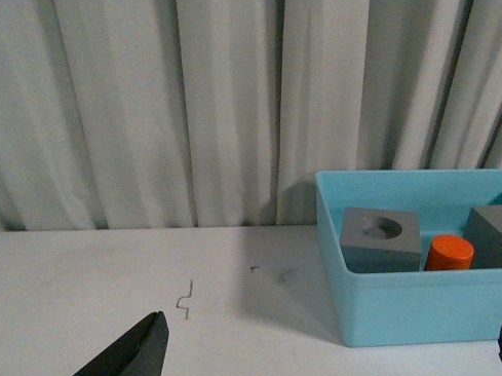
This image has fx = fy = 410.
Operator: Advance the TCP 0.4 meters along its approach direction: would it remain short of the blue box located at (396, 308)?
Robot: no
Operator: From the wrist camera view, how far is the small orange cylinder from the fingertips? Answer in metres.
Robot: Close to 0.377 meters.
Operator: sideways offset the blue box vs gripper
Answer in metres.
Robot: Estimate: 0.095 meters right.
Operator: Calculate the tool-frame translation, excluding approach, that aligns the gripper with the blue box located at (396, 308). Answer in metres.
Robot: You'd move 0.095 meters right and 0.191 meters down.
